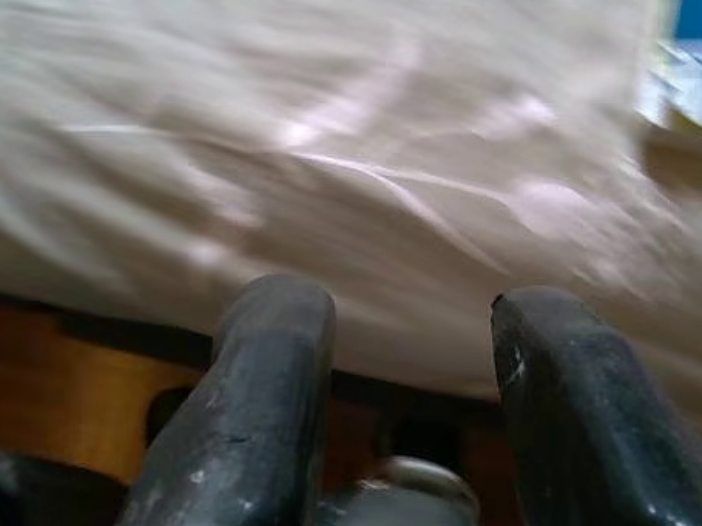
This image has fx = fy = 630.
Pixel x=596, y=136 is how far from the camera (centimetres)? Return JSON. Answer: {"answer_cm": 23.9}
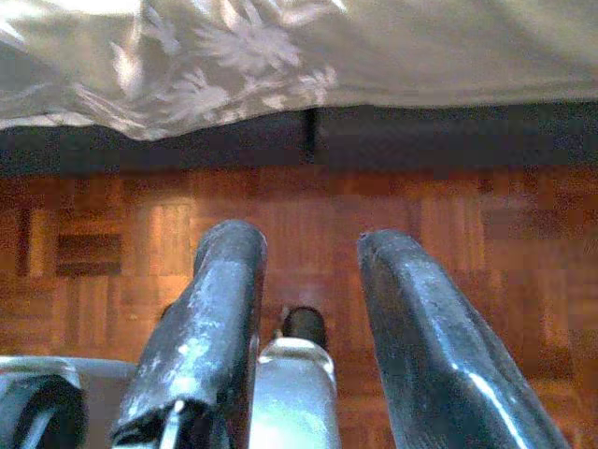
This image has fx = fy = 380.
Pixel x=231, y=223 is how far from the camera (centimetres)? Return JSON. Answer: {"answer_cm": 9.7}
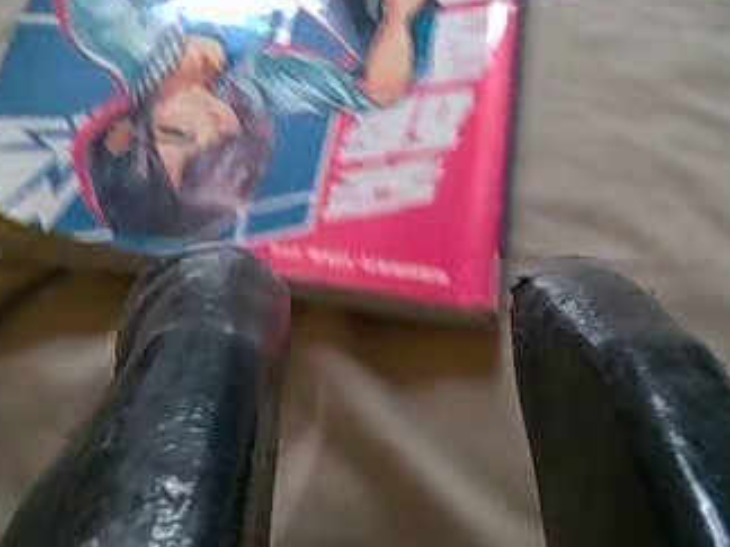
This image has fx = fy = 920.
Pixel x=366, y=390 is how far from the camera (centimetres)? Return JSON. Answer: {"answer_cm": 24.6}
